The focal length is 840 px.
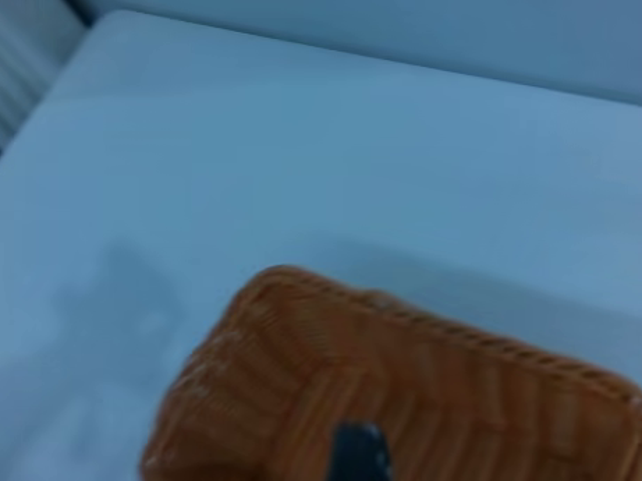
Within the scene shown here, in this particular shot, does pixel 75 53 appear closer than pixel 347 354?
No

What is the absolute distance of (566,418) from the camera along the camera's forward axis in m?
0.579

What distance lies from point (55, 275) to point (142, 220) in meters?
0.112

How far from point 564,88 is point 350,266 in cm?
26.2

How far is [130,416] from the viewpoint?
2.548 feet

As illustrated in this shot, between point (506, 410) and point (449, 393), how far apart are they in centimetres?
4.7

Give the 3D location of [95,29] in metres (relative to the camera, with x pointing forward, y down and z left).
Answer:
(1.092, -0.273, 0.292)

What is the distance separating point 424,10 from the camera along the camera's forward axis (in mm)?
802

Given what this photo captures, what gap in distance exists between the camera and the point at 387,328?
24.11 inches

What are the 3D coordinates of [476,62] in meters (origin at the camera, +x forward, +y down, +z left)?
(0.834, -0.172, -0.150)

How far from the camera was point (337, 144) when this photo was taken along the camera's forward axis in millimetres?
858

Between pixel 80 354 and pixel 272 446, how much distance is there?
240mm

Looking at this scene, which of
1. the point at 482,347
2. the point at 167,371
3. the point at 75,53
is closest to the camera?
the point at 482,347

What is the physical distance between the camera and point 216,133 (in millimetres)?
922

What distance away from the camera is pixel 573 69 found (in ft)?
2.562

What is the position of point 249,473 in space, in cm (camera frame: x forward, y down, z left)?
(70.1, 19.4, 5.9)

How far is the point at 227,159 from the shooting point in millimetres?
896

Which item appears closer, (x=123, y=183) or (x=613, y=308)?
(x=613, y=308)

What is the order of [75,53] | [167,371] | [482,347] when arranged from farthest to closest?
1. [75,53]
2. [167,371]
3. [482,347]

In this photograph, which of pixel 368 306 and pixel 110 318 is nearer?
pixel 368 306

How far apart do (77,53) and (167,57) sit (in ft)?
0.497

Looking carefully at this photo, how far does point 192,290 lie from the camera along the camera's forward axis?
2.706ft

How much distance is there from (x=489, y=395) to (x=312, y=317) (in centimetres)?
14.6
